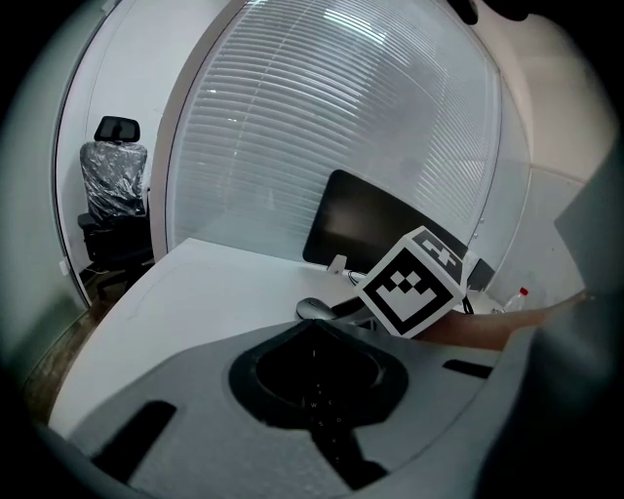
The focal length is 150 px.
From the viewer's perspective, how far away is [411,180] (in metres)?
0.382

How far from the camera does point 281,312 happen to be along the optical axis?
22.6cm

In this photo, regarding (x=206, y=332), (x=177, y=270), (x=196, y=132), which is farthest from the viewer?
(x=196, y=132)

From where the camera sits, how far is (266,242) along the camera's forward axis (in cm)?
36.7

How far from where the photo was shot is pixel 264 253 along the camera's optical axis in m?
0.375

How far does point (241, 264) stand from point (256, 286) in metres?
0.074

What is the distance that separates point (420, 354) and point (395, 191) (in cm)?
44.8

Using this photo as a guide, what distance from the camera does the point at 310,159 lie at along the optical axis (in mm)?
315

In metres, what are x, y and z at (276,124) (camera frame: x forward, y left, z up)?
(0.267, 0.082, 0.281)

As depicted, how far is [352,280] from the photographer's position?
39.6 centimetres

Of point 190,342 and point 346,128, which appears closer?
point 190,342

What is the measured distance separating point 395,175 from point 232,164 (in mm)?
429

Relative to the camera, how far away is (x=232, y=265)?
28.8 cm

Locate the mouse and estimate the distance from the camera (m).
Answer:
(312,309), 0.231 m

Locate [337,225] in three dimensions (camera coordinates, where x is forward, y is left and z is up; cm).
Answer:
(34.9, -6.0, 5.6)

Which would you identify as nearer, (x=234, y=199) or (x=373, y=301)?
(x=373, y=301)

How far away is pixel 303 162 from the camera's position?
31.4cm

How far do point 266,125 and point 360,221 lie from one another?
318 millimetres
